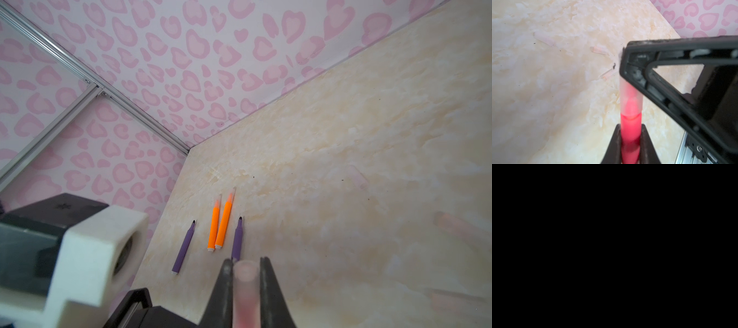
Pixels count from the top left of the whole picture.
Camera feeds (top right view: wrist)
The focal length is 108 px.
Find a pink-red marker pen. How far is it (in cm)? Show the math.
Position in the image: (630, 123)
Opposite edges: (620, 121), (641, 121)
Size in pixels = 641 − 620 = 21 px
True size ≈ 1.4 cm
Depth = focal length × true size / size in pixels = 108 × 1.4 / 21 = 7.2 cm
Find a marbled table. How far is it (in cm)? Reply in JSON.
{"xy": [546, 106], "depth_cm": 19.3}
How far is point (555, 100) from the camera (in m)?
0.20
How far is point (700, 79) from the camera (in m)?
0.08
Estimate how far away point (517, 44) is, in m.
0.21
